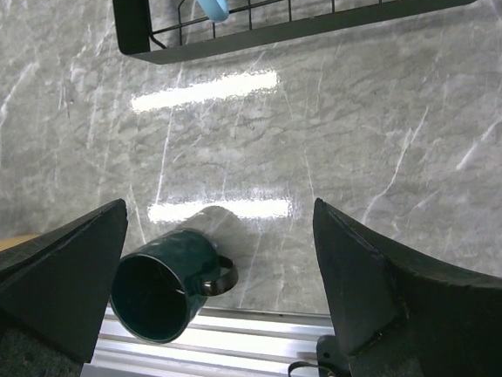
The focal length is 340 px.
the teal cup span across (cm) = 8
the teal cup z-depth (cm) = 37
the teal cup overall length (cm) = 12
